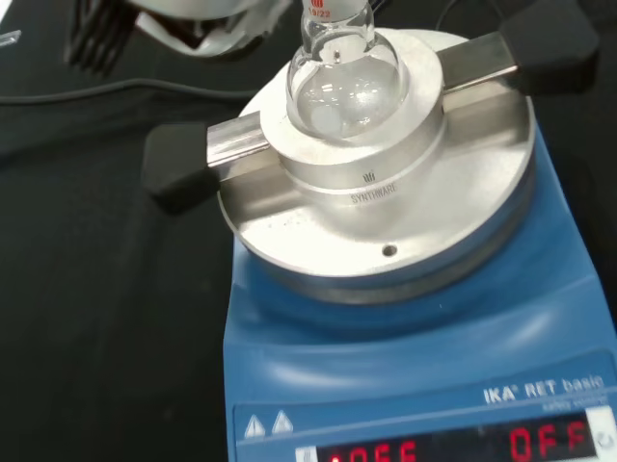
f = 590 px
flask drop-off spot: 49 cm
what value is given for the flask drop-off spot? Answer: the flask drop-off spot is given as 49 cm.
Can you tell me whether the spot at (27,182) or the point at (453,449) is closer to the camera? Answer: point at (453,449)
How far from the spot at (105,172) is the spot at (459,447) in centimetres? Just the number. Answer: 34.4
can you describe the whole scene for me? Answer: a blue ika ret basic hotplate sits on a black surface, with a silver metal block on top that has two black handles. a clear glass flask rests in the middle of the block, and red lit readouts at the front say off. part of a metallic device and a dark cable are visible toward the top left.
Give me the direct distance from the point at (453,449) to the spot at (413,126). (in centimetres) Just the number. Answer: 13.5
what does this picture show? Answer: it shows a small glass flask sitting in a round metal block on top of a blue lab hotplate, seen from above.
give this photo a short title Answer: glass flask on a hotplate stirrer
